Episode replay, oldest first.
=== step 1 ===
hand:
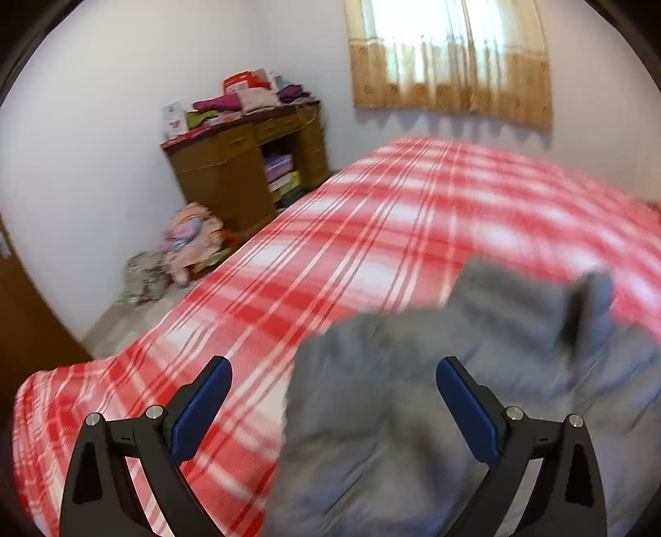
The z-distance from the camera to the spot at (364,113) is 165.5 cm.
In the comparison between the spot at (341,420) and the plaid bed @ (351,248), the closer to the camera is the spot at (341,420).
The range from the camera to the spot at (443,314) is 18.4 cm.
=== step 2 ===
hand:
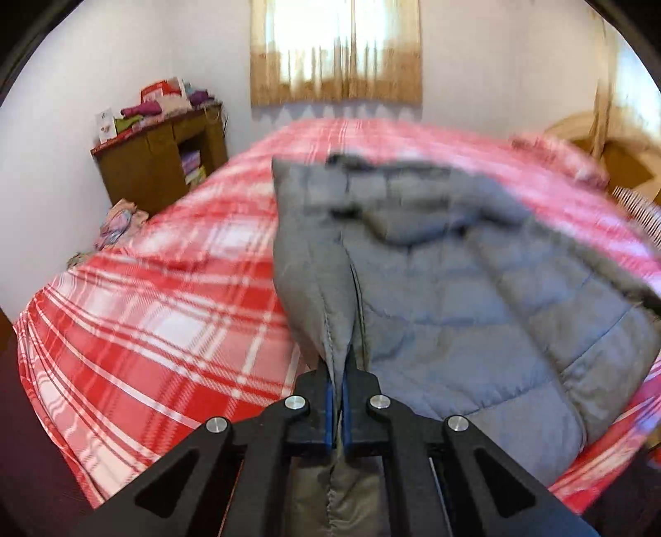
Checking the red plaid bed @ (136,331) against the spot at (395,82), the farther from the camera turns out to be the spot at (395,82).
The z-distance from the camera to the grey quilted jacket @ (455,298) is 19.8 cm.
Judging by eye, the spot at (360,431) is 6.9 cm from the camera.
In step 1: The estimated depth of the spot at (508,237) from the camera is 30.5 cm.
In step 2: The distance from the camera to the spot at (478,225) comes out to 28.3 cm.
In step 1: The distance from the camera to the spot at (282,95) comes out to 149.6 cm.
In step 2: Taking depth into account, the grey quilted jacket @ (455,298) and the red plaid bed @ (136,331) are 32.0 cm apart.
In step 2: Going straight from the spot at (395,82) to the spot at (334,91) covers 52.2 cm.
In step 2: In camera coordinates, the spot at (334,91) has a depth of 168.4 cm.
